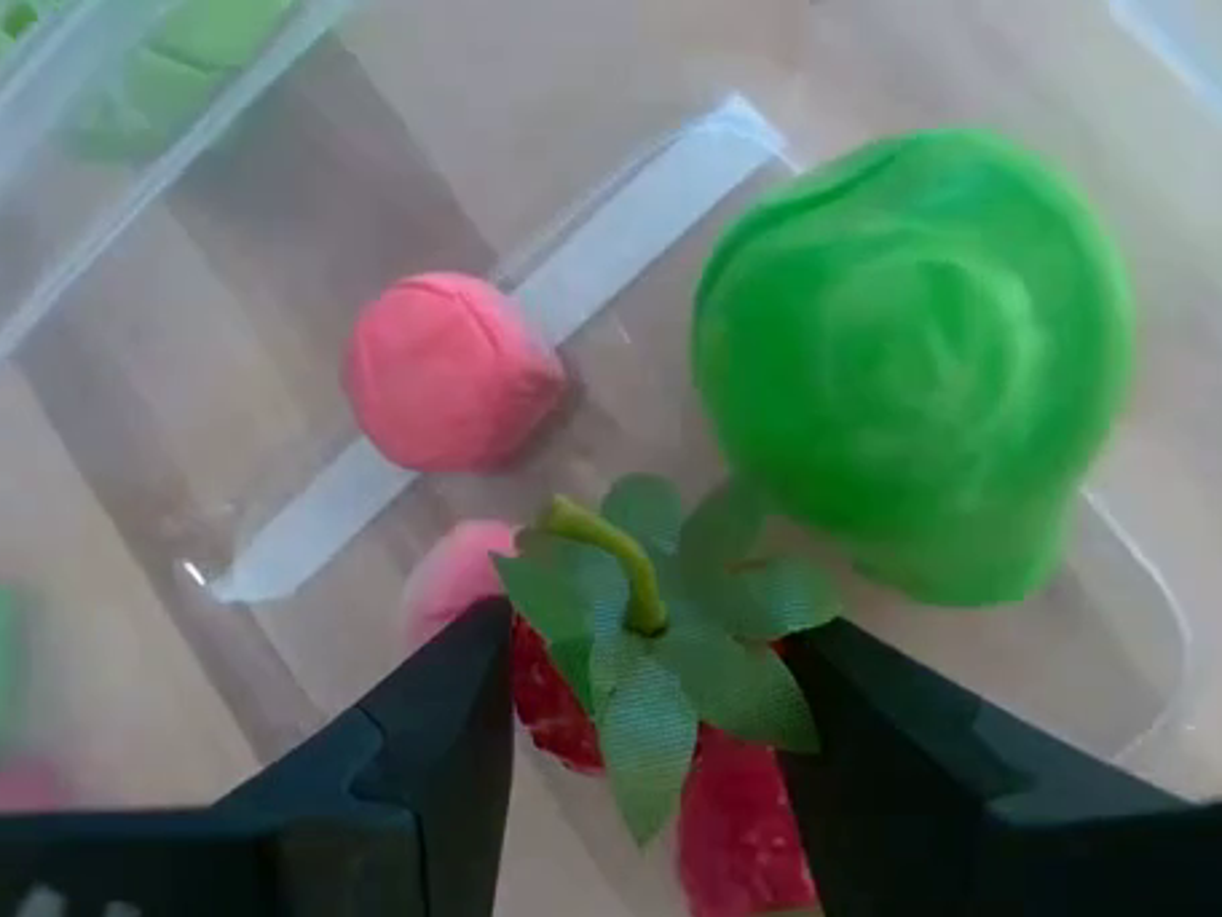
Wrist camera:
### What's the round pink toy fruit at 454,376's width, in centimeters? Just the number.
3

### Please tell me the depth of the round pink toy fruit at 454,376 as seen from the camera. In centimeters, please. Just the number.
12

